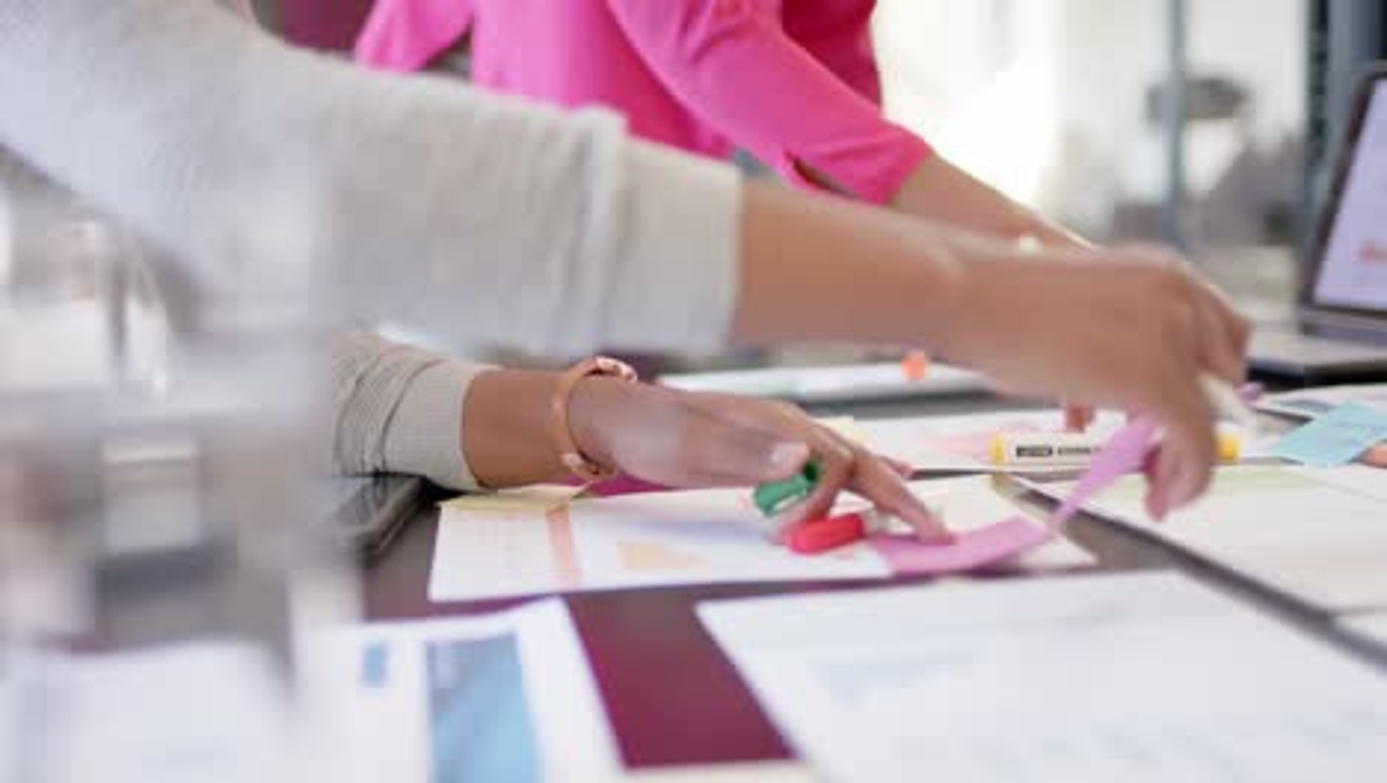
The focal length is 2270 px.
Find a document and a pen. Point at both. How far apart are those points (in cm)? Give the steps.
Document: at (674, 544), depth ~ 99.1 cm
Pen: at (1071, 449), depth ~ 113.3 cm
Offset in the image plane ~ 20.0 cm
Depth offset = 113.3 - 99.1 = 14.2 cm
Total distance = sqrt(offset in the image plane**2 + depth offset**2) = sqrt(20.0**2 + 14.2**2) = 24.5 cm
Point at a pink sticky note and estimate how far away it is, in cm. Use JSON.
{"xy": [1020, 529], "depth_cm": 96.4}
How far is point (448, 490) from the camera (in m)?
1.133
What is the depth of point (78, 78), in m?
0.815
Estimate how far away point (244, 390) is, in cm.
69.4
